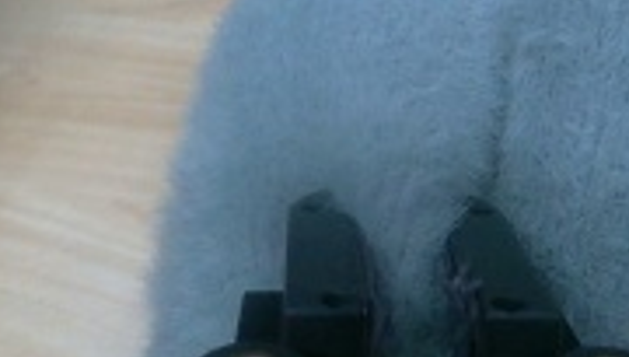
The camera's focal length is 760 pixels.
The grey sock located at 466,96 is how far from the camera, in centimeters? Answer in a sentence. The grey sock located at 466,96 appears at a camera distance of 11.1 cm.
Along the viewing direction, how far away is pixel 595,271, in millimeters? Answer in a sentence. Relative to the camera, pixel 595,271 sits at a depth of 101 mm.
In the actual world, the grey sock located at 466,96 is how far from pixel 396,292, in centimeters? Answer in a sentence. The distance of the grey sock located at 466,96 from pixel 396,292 is about 3.3 cm.
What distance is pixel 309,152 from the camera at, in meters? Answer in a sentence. Pixel 309,152 lies at roughly 0.116 m from the camera.
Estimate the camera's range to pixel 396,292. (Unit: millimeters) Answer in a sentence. In this image, the depth of pixel 396,292 is roughly 96 mm.
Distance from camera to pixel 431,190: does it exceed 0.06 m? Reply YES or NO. YES
